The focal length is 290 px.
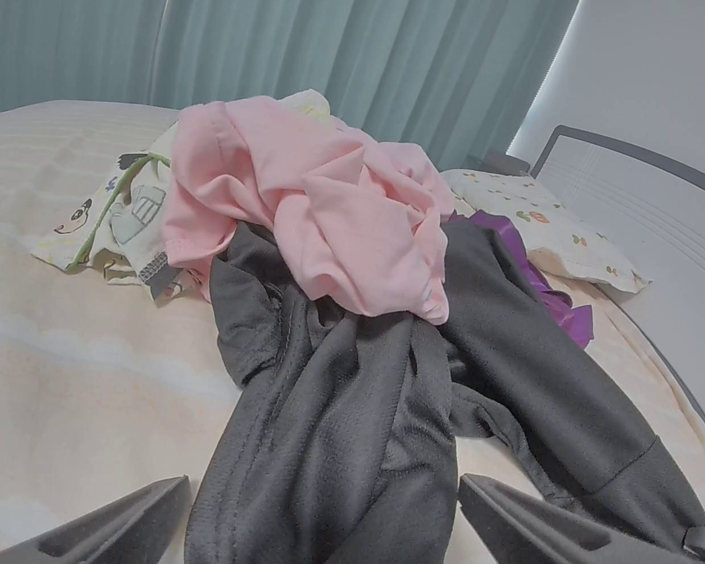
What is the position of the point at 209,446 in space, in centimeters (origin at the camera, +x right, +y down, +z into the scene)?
(-5.3, 6.0, 9.0)

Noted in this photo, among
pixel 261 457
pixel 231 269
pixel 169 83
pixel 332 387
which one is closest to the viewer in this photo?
pixel 261 457

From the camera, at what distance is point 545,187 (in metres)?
1.02

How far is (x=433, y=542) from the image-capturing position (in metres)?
0.08

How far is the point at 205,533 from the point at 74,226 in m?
0.21

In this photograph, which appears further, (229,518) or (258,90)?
(258,90)

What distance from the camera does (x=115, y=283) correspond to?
0.450ft

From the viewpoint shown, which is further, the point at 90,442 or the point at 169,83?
the point at 169,83

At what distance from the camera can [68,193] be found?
0.20 m

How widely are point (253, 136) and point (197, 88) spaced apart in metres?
1.46

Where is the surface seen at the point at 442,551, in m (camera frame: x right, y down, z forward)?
(0.035, 0.093, 0.077)

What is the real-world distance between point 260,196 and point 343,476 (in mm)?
136

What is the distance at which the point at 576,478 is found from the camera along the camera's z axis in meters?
0.11

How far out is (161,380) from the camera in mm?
105

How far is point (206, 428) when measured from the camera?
9.6 centimetres

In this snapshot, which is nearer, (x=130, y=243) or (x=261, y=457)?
(x=261, y=457)

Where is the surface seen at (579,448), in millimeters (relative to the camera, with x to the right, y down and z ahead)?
(124, 81, 120)

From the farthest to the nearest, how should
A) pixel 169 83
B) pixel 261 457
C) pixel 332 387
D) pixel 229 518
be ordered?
pixel 169 83 > pixel 332 387 > pixel 261 457 > pixel 229 518

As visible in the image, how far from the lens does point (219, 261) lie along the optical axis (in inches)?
5.60

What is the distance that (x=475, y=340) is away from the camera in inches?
6.60

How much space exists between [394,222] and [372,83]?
1.40 m

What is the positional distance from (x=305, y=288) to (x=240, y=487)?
9.0cm

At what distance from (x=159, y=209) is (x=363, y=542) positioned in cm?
17.6
